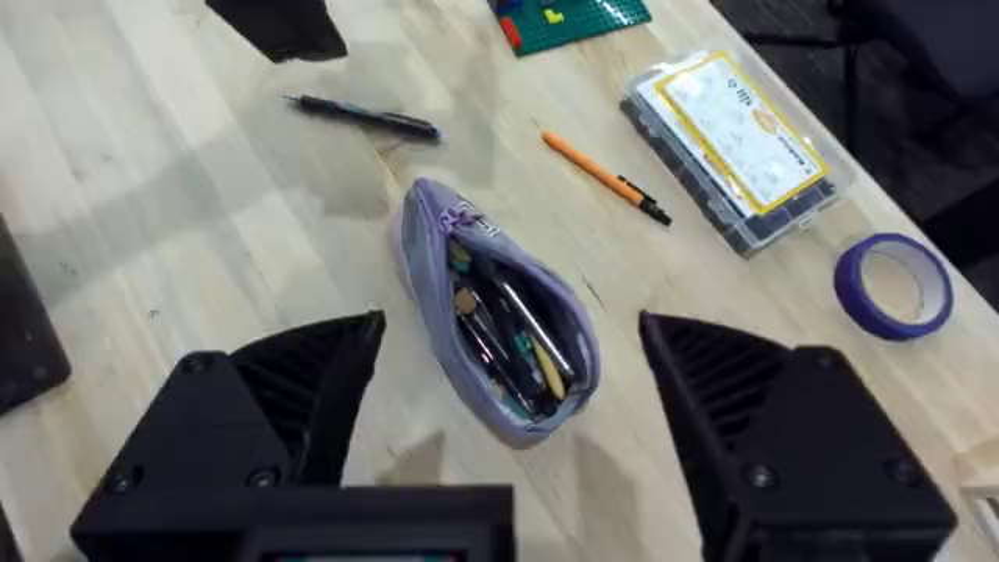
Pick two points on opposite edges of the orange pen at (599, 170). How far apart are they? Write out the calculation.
Physical size: about 14.4 cm
Edge pixels: (542, 132), (670, 219)
Apparent size = sqrt((670 - 542)^2 + (219 - 132)^2) = 155 px
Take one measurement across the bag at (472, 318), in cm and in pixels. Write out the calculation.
Physical size: about 10.0 cm
Edge pixels: (436, 353), (535, 260)
Apparent size = sqrt((535 - 436)^2 + (353 - 260)^2) = 136 px
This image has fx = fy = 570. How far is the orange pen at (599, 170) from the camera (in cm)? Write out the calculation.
Distance from the camera = focal length * physical size / apparent size = 570 * 14.4 / 155 = 53.0 cm
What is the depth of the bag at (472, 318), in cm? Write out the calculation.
Distance from the camera = focal length * physical size / apparent size = 570 * 10.0 / 136 = 41.9 cm
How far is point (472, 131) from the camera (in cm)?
54.0
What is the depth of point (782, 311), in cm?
50.9
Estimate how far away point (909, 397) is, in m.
0.49
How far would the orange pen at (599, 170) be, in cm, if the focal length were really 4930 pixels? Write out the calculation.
Distance from the camera = focal length * physical size / apparent size = 4930 * 14.4 / 155 = 458.0 cm
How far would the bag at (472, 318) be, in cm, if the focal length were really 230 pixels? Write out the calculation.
Distance from the camera = focal length * physical size / apparent size = 230 * 10.0 / 136 = 16.9 cm
